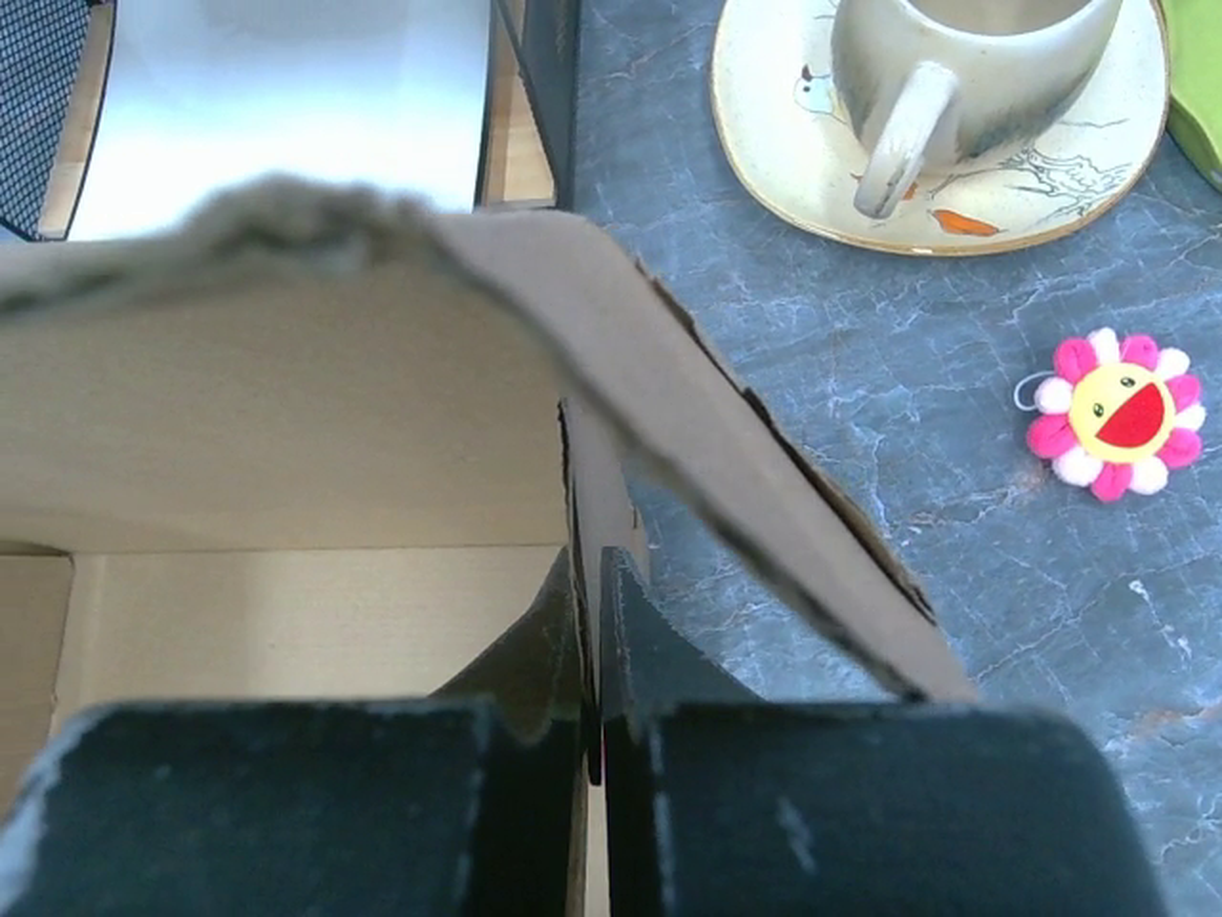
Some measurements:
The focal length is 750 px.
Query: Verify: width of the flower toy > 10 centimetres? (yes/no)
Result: no
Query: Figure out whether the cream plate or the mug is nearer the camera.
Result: the mug
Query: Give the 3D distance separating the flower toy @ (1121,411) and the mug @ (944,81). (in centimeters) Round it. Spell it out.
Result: fourteen centimetres
